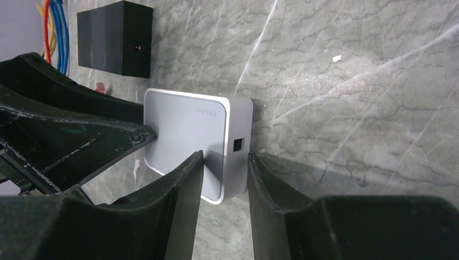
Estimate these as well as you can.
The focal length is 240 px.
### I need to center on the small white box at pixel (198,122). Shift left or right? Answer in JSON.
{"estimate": "left"}

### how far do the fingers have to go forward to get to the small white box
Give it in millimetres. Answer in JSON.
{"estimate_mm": 20}

